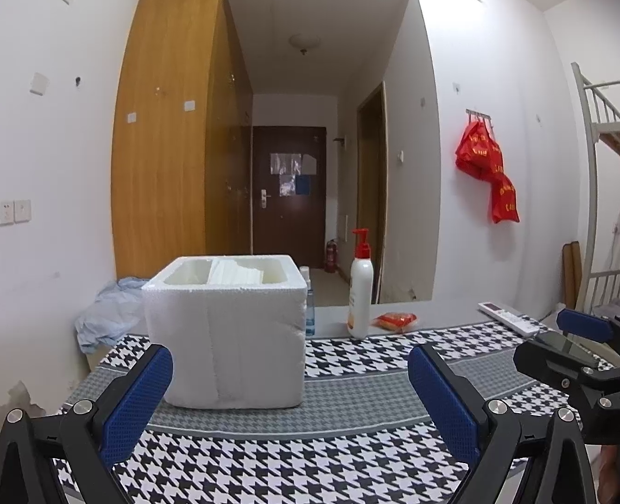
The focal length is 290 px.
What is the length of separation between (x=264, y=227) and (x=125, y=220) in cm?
263.2

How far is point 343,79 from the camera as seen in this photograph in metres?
3.113

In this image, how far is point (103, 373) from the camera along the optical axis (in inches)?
12.89

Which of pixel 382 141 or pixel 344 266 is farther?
pixel 344 266

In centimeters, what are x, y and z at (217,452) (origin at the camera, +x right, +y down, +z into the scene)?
(-9.2, 20.8, 23.1)

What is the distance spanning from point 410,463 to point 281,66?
11.434 ft

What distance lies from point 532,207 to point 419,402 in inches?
75.46

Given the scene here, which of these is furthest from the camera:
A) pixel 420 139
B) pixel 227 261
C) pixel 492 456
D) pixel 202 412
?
pixel 420 139

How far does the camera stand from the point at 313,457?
23.8 centimetres

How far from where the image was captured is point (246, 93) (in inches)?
115.14

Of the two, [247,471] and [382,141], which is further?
[382,141]

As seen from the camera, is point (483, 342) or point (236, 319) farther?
point (483, 342)

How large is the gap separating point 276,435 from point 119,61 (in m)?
1.944

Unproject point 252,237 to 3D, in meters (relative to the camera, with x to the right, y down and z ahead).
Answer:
(-0.811, -0.211, 3.969)

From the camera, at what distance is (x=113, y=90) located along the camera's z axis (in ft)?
3.832

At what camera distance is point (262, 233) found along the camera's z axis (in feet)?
13.049

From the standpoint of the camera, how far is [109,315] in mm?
1045

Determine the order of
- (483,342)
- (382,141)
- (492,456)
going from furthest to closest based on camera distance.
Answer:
(382,141), (483,342), (492,456)

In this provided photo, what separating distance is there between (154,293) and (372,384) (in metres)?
0.310

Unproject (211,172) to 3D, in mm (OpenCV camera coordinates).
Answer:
(-564, -465, 1533)

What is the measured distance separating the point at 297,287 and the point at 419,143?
1.680 metres

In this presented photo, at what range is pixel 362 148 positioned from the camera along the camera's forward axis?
9.286ft

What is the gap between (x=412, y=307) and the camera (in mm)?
660
